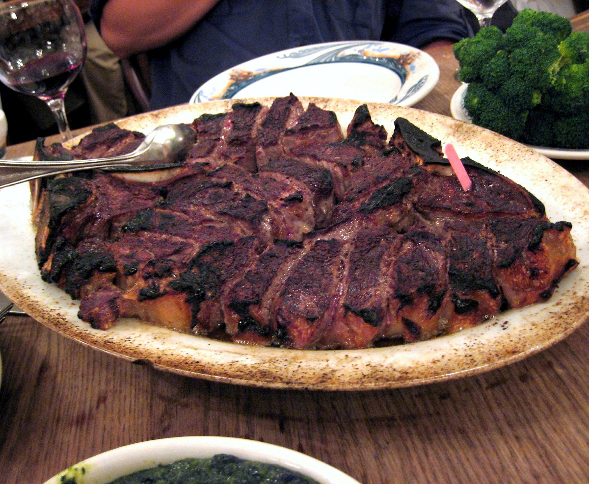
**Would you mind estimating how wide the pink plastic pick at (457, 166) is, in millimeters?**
9 mm

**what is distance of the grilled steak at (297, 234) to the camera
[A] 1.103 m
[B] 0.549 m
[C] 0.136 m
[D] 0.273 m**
B

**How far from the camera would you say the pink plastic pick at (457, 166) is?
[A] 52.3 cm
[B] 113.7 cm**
A

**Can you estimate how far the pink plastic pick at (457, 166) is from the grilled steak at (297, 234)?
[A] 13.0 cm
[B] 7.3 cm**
A

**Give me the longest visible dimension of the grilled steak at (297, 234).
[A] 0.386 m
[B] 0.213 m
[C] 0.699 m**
A

